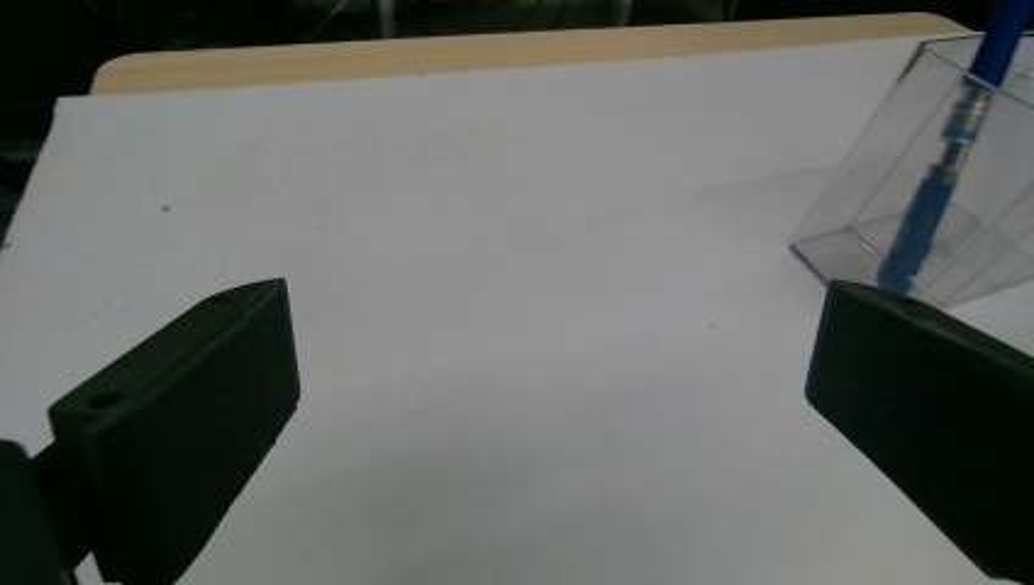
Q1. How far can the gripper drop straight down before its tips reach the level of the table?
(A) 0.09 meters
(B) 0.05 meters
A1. A

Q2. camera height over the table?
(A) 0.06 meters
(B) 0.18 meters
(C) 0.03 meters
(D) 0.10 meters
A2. B

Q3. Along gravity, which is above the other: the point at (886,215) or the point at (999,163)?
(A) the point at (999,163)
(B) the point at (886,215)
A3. A

